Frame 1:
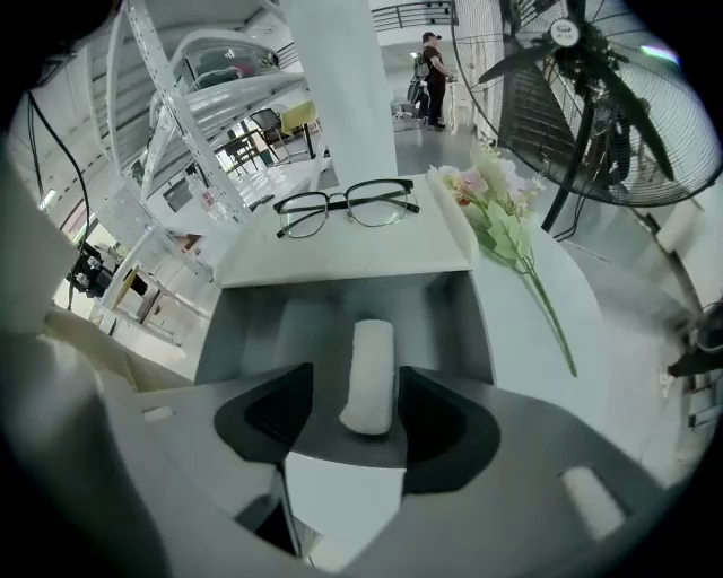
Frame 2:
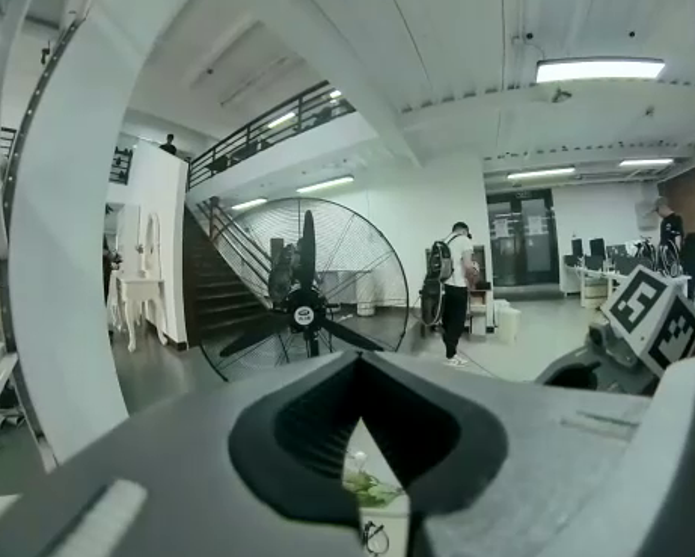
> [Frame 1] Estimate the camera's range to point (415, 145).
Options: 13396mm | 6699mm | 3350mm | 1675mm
1675mm
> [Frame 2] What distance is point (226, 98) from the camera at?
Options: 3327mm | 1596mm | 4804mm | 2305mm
4804mm
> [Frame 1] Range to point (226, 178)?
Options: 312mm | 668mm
312mm
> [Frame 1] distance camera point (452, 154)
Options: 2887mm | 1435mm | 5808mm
1435mm
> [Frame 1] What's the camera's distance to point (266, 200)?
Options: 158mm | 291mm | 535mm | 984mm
535mm
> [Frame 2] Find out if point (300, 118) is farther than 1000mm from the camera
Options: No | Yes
Yes
